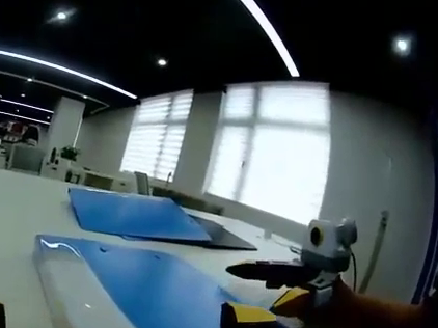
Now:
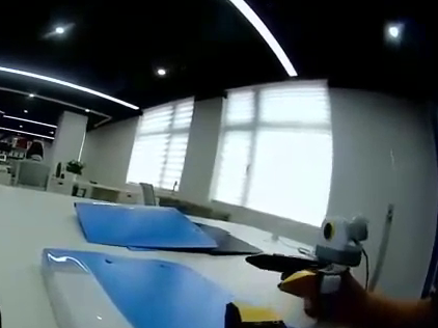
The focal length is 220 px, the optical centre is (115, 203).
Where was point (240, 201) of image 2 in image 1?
[234, 196]
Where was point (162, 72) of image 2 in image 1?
[163, 62]
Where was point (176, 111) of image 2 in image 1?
[175, 103]
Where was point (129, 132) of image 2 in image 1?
[126, 121]
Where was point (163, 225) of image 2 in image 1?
[158, 216]
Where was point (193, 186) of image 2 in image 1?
[187, 178]
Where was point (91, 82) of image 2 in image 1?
[90, 69]
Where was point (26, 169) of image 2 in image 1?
[20, 153]
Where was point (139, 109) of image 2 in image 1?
[137, 98]
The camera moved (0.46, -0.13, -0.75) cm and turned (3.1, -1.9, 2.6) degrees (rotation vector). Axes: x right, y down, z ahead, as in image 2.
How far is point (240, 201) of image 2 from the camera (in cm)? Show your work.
In image 1: (234, 196)
Lens distortion: too large to triangulate
Estimated depth ≈ 251.4 cm
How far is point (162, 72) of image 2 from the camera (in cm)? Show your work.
In image 1: (163, 62)
Lens distortion: too large to triangulate
Estimated depth ≈ 313.2 cm
